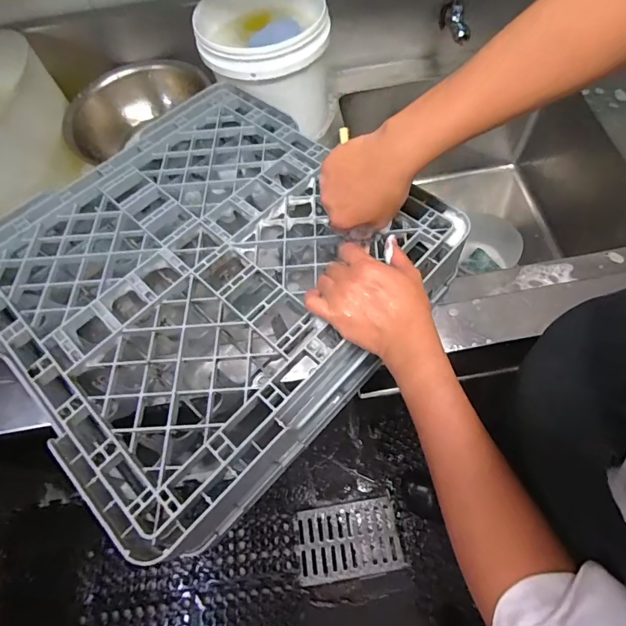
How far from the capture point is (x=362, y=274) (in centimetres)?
43.1

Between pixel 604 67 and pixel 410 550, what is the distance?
1.276 metres

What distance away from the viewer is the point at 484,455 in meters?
0.337

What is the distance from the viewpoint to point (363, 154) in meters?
0.394

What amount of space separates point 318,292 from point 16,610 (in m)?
1.406

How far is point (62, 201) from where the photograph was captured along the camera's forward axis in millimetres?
589

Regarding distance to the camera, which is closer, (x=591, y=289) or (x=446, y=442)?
(x=446, y=442)

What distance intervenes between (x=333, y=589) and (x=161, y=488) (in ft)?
3.412

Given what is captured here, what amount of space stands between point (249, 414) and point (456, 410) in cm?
20.5

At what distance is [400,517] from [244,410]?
1.033m

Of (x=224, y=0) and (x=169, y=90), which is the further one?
(x=169, y=90)

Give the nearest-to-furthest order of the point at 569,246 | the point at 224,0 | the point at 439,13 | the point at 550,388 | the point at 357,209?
the point at 550,388
the point at 357,209
the point at 224,0
the point at 439,13
the point at 569,246

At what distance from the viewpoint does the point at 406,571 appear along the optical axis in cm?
118.7

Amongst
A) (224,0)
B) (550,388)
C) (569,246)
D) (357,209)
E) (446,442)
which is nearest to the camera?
(550,388)

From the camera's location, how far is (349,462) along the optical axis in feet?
4.387

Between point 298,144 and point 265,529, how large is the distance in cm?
112.8

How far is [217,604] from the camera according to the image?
120.3 cm

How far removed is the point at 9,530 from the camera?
1.312 m

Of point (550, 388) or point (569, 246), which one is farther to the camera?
point (569, 246)

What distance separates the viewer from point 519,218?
1.016m

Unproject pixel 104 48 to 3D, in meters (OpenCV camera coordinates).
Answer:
(-0.382, -0.492, 0.793)

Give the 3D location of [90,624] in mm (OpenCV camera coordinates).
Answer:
(-599, 851, 1208)

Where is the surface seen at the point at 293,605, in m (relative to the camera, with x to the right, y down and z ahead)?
(-0.047, 0.830, 1.207)
